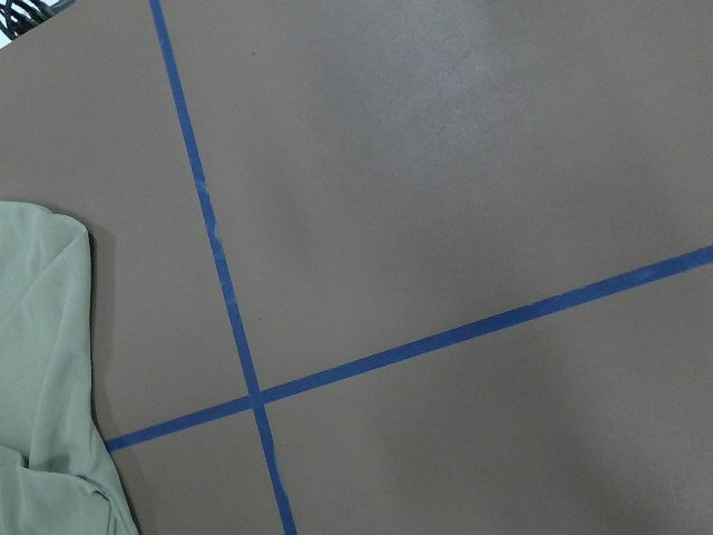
### Tell me the distance from the viewpoint to the spot at 386,62. (in cm) Tell me briefly.
Roughly 38.5 cm.

### Tell me the distance from the viewpoint to the spot at 335,239. (in cm) Tell me briefly.
Roughly 38.3 cm.

### Tell me the distance from the viewpoint to the spot at 478,328. (in cm) Tell me briefly.
Roughly 34.7 cm.

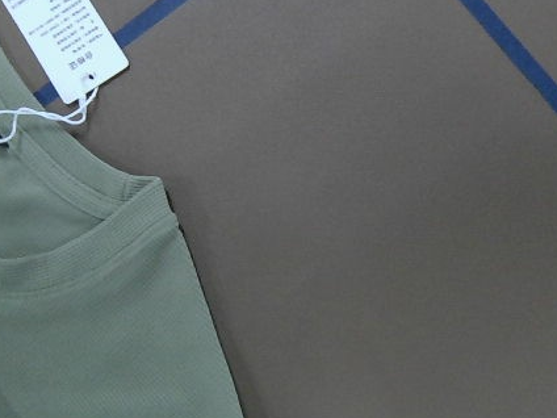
### Tell me the distance from the viewpoint to the spot at 484,230. (in cm) Tell me briefly.
Roughly 29.4 cm.

### Tell me the distance from the viewpoint to the spot at 149,84. (in cm) Tell me briefly.
Roughly 31.6 cm.

### Tell me the distance from the viewpoint to the spot at 50,40. (in cm) Tell me briefly.
Roughly 32.4 cm.

